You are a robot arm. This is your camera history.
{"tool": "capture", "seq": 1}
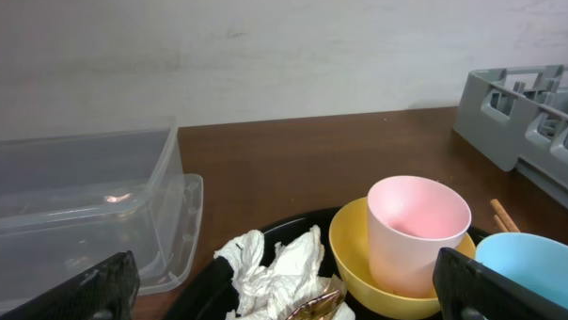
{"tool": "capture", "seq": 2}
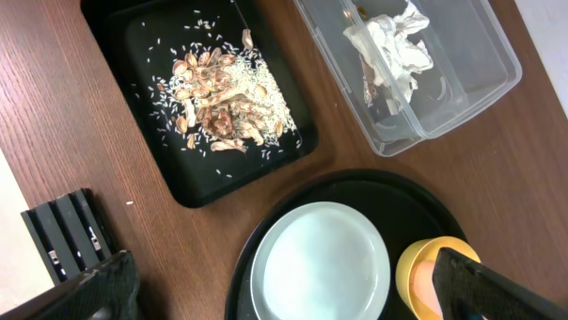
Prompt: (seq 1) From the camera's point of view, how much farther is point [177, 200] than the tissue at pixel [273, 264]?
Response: 4.0 inches

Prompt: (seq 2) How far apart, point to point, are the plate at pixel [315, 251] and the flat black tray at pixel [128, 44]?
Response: 13.7 inches

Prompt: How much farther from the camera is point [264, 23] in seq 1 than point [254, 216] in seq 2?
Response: 6.0 inches

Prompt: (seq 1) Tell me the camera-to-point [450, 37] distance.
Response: 22.6 inches

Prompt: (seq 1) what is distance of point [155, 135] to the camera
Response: 15.6 inches

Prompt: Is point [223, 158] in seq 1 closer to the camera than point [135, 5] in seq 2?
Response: No

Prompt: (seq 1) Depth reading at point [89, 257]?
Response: 11.3 inches

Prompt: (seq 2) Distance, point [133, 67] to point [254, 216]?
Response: 9.2 inches

